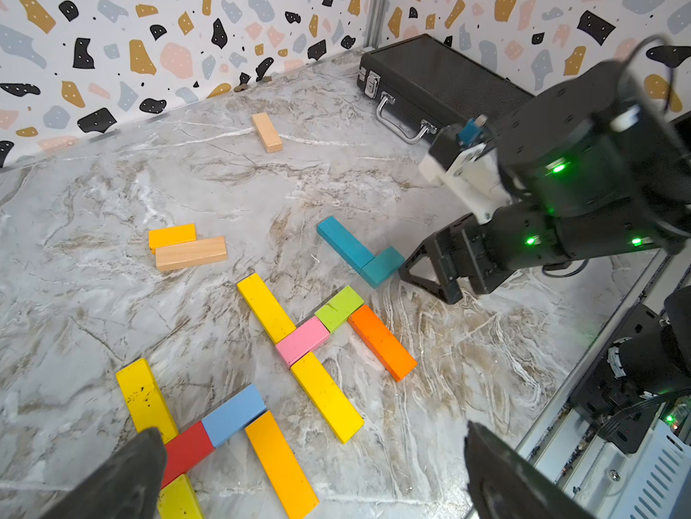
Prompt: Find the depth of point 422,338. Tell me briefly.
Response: The range from the camera to point 422,338 is 0.389 m.

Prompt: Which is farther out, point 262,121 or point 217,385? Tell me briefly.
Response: For point 262,121 versus point 217,385, the deeper object is point 262,121.

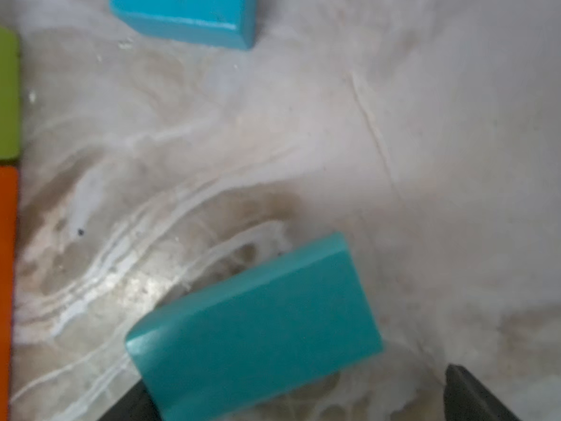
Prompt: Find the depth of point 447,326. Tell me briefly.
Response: The range from the camera to point 447,326 is 0.092 m.

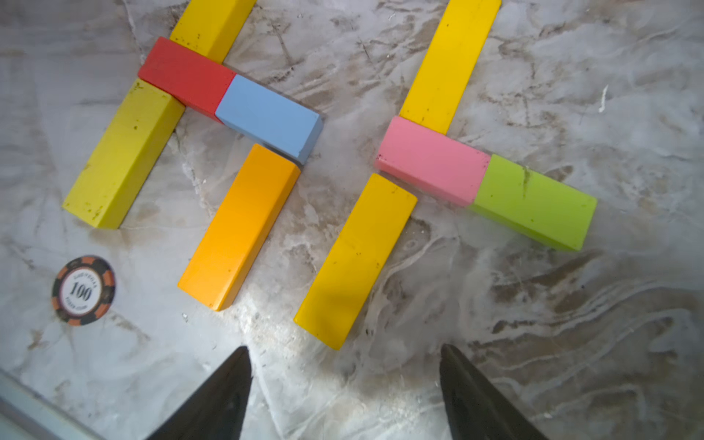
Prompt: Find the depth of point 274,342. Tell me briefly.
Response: The range from the camera to point 274,342 is 0.148 m.

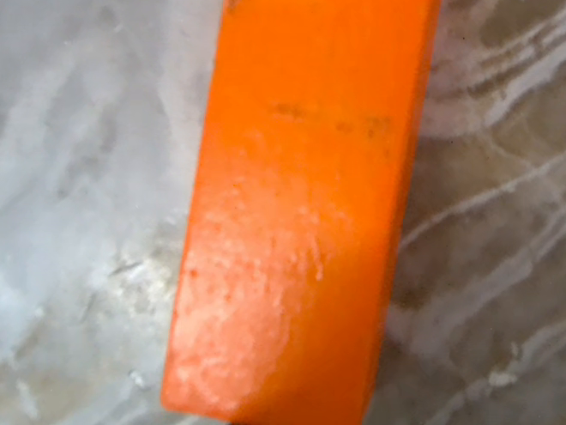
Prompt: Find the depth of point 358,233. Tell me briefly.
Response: The range from the camera to point 358,233 is 0.085 m.

